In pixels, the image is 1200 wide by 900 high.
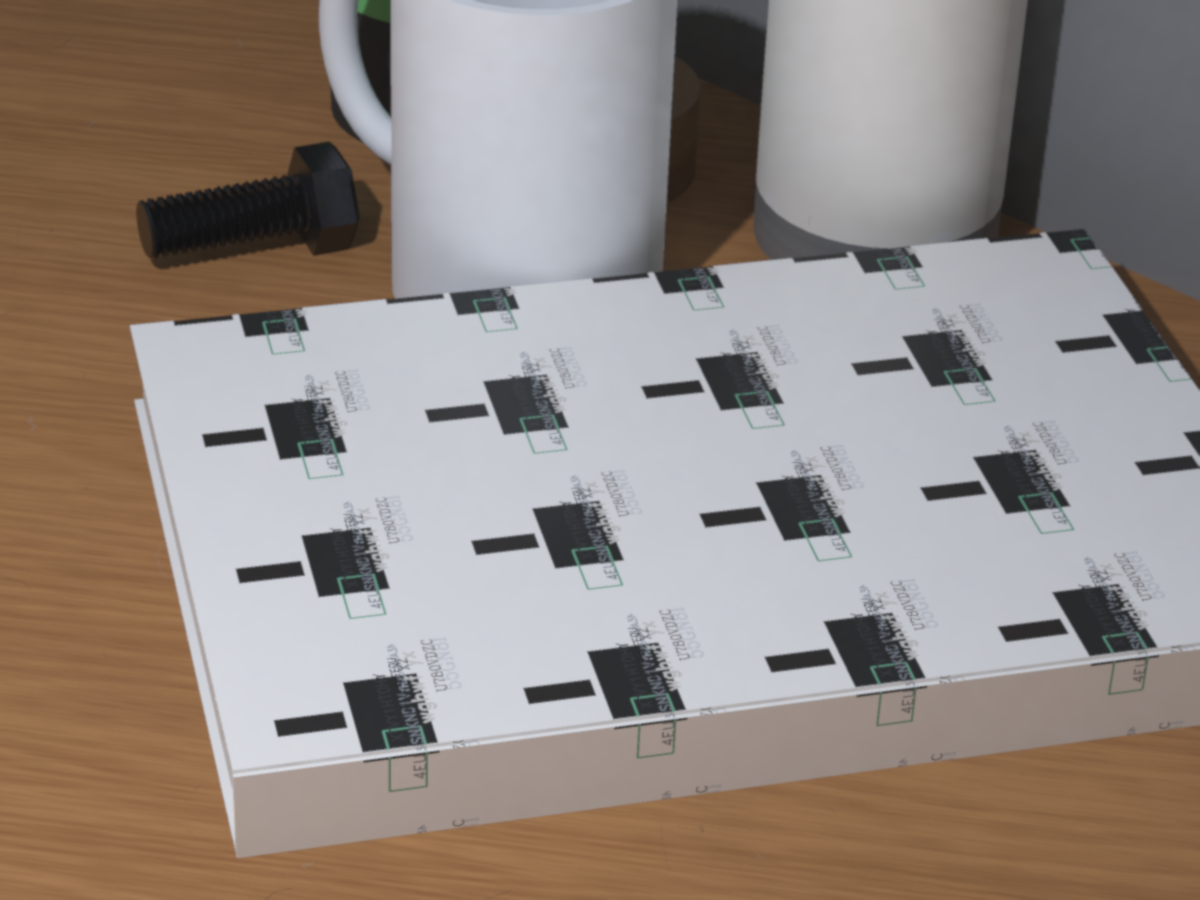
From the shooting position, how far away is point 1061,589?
68.8 cm

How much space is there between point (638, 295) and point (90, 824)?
0.680ft

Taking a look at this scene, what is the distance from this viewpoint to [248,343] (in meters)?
0.756

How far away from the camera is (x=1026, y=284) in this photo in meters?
0.790

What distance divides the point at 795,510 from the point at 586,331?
3.34 inches

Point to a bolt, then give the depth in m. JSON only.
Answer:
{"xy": [260, 209], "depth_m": 0.819}

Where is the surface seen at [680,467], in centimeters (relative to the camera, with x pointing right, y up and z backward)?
(1.8, -0.4, -72.0)

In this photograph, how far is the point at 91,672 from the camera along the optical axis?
2.260 ft

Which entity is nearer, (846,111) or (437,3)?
(437,3)

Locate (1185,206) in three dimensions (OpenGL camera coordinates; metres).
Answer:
(0.151, 0.063, -0.819)

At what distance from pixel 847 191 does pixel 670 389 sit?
0.307 feet

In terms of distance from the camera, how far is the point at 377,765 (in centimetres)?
63.7

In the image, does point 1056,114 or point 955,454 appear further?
point 1056,114

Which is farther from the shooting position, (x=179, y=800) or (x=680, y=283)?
(x=680, y=283)

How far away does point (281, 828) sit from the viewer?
2.101 ft

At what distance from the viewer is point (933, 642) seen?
671 mm

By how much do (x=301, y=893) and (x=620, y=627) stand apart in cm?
9.0

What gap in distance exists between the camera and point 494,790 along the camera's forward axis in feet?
2.128
